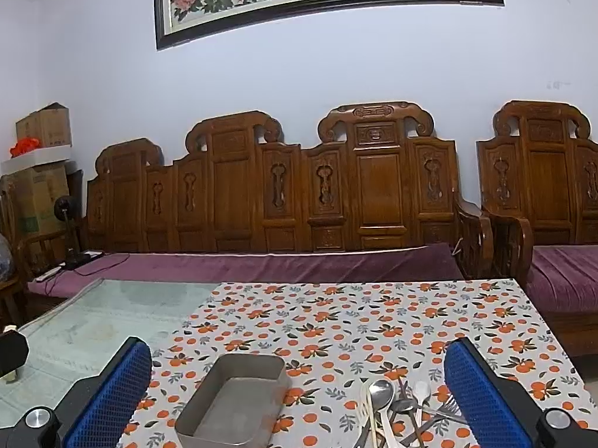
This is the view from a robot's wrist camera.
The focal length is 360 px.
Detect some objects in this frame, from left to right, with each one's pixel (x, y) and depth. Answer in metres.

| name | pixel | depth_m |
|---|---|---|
| cardboard box | [36, 189] | 1.741 |
| cardboard box | [50, 124] | 1.877 |
| black fan | [66, 208] | 1.761 |
| carved wooden sofa | [378, 176] | 1.559 |

